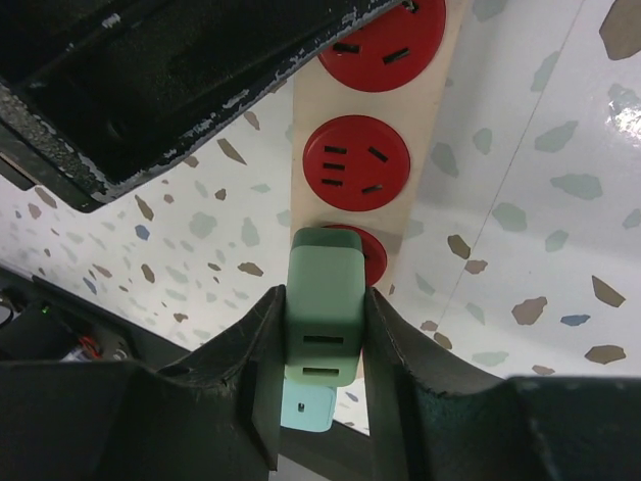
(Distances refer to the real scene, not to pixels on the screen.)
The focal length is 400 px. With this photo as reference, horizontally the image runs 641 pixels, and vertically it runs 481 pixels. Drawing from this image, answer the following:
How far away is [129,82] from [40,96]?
15 millimetres

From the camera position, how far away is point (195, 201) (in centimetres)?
24.1

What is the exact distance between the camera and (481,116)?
0.475 ft

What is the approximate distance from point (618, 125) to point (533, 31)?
4.1cm

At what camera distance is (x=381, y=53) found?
0.367 ft

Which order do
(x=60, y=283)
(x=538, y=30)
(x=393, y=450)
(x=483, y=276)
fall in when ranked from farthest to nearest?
(x=60, y=283)
(x=483, y=276)
(x=538, y=30)
(x=393, y=450)

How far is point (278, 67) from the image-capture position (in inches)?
3.26

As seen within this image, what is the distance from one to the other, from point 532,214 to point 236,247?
166 mm

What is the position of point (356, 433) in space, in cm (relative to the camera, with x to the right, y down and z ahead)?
(3.0, 15.9, 32.7)

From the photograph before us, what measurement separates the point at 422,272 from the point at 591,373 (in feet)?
0.32

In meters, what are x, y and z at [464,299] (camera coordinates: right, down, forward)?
(0.072, 0.029, 0.198)

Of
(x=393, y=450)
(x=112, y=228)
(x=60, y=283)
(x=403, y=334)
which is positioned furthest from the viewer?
(x=60, y=283)

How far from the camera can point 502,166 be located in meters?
0.15

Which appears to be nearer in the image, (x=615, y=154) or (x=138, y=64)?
(x=138, y=64)

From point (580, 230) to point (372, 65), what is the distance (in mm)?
105

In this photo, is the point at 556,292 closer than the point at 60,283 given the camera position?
Yes

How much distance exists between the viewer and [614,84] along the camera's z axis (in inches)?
4.81

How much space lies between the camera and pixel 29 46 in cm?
6.6

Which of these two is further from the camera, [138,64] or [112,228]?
[112,228]

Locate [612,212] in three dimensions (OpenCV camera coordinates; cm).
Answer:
(10.8, -1.0, 14.4)

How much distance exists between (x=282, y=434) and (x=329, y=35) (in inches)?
14.87

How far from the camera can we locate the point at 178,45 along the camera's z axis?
0.08 meters

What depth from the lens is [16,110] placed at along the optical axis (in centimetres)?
6.4
